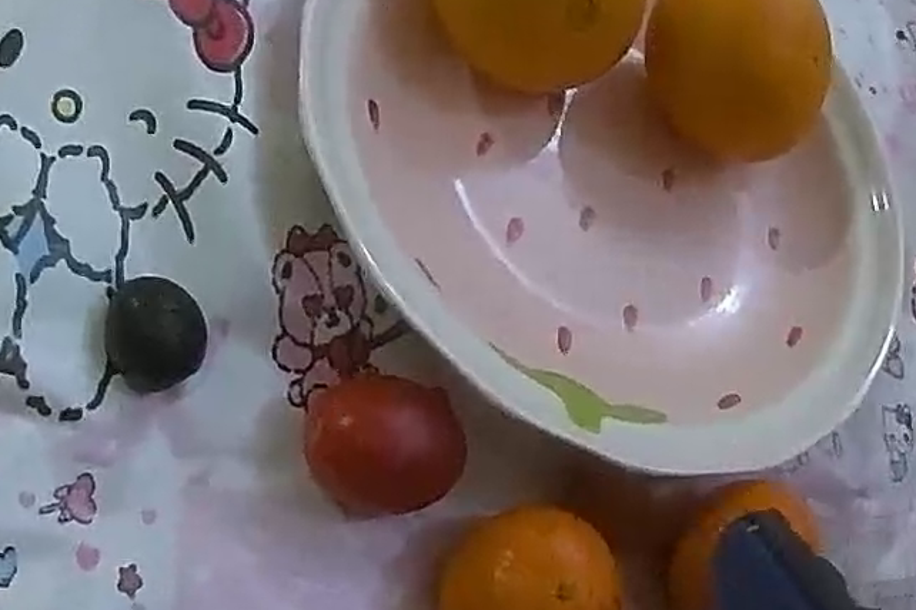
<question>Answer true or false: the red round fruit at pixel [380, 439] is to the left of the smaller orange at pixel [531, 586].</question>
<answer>true</answer>
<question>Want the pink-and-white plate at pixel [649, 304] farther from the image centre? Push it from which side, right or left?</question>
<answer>left</answer>
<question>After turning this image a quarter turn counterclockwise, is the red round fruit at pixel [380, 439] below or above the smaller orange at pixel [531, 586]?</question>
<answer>below</answer>
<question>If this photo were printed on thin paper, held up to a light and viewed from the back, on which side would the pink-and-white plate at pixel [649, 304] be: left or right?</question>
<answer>left</answer>
